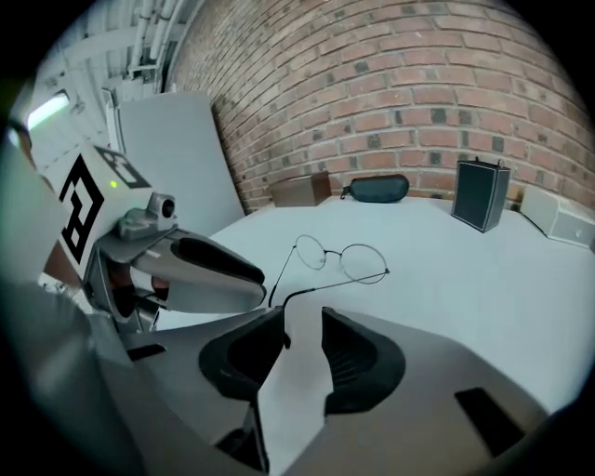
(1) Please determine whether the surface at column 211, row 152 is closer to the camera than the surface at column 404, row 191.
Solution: no
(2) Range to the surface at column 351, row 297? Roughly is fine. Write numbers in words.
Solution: fifteen centimetres
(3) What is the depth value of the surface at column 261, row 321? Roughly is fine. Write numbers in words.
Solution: eight centimetres
